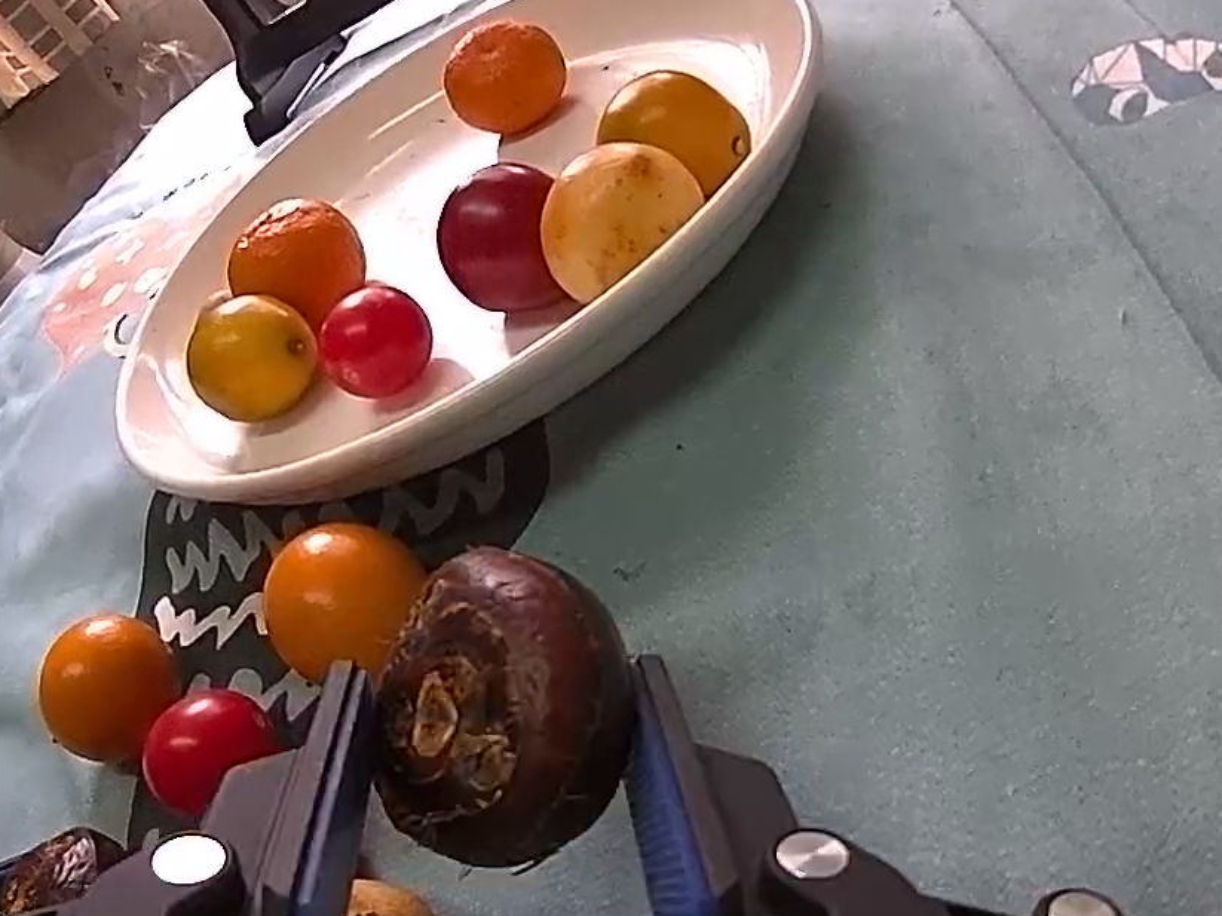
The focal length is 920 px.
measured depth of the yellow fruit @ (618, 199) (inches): 7.5
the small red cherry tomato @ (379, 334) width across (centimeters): 2.9
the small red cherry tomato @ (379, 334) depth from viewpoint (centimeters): 23.2
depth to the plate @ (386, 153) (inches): 14.6
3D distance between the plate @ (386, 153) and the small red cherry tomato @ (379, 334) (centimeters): 17.0
